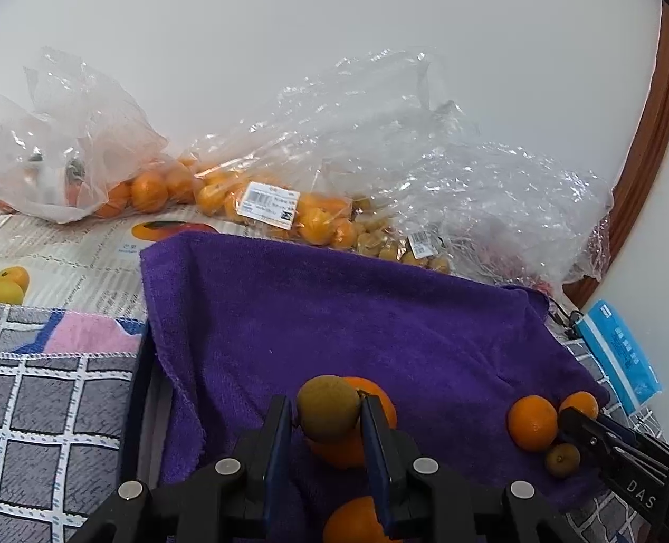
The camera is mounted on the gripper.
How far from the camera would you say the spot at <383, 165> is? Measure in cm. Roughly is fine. 33 cm.
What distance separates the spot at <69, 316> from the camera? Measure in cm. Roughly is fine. 15 cm.
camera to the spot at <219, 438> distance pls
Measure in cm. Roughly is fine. 12 cm.
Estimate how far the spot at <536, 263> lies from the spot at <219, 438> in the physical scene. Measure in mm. 375 mm.
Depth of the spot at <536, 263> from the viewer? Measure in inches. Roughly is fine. 13 in.
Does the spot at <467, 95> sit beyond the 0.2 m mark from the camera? Yes.
